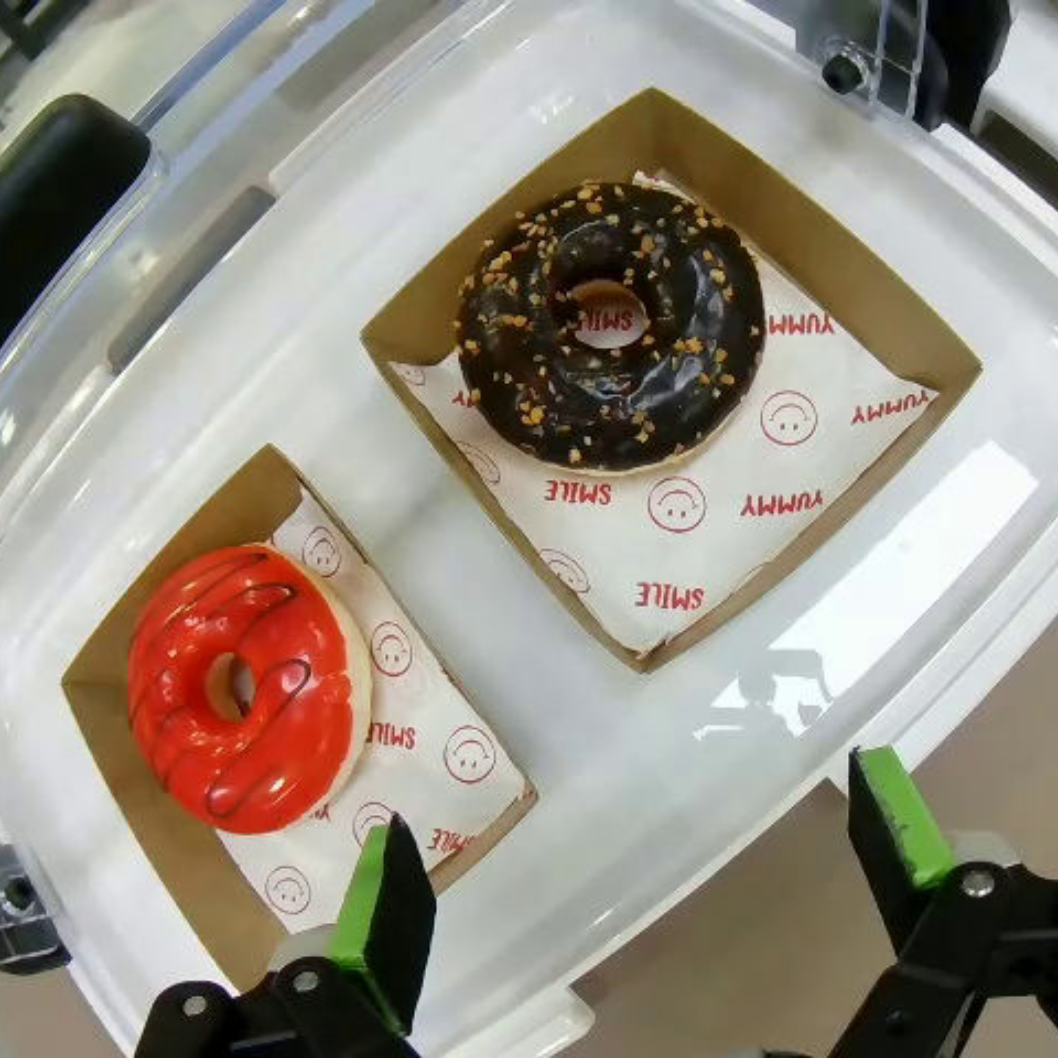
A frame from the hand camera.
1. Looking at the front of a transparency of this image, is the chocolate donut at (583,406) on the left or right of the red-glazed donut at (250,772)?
right
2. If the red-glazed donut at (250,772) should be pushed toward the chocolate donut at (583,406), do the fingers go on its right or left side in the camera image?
left
